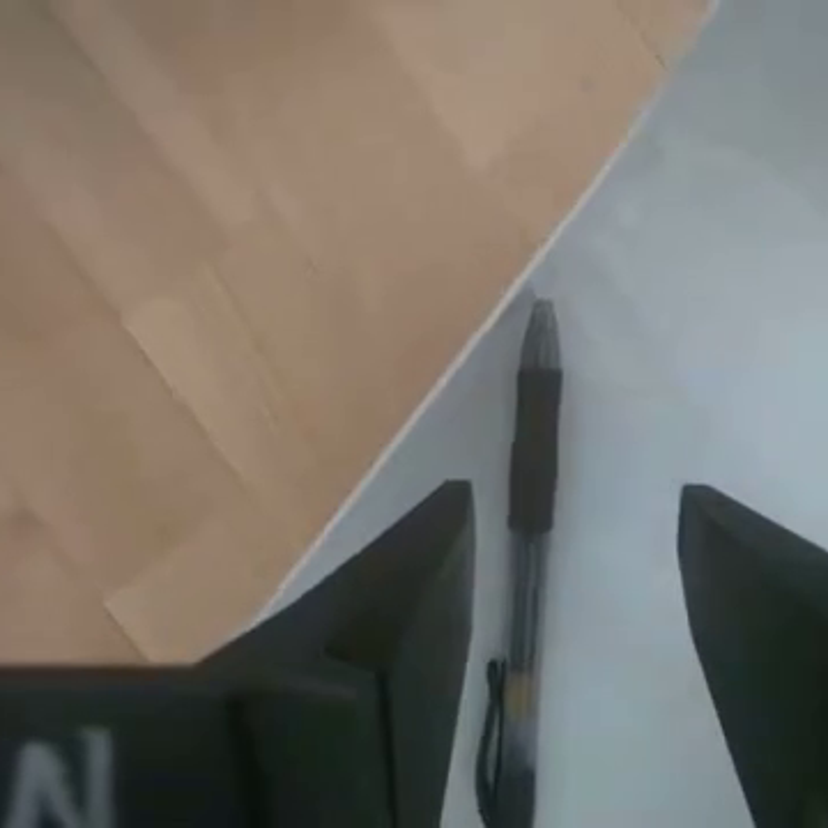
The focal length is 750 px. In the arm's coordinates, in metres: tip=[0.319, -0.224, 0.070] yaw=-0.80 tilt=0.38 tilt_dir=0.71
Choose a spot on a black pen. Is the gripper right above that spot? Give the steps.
Black pen: pixel (507, 748)
Spot straight below the gripper: (541, 492)
Gap right in the image ≈ -0.008 m
Gap up in the image ≈ -0.065 m
Image right, in the arm's axes = (cos(yaw), sin(yaw)) = (cos(-0.80), sin(-0.80)) = (0.697, -0.717)
Image up, in the arm's axes = (-sin(yaw), cos(yaw)) = (0.717, 0.697)
Move = gap right × image right + gap up × image up = -0.008 × (0.697, -0.717) + (-0.065) × (0.717, 0.697) = (-0.052, -0.040) m
Target = tip + move = (0.319, -0.224) + (-0.052, -0.040) = (0.267, -0.264) m
Length of the move = √((-0.052)² + (-0.040)²) = 0.066 m
Lined up (within 0.02 m)? 0.066 ≥ 0.02, so no
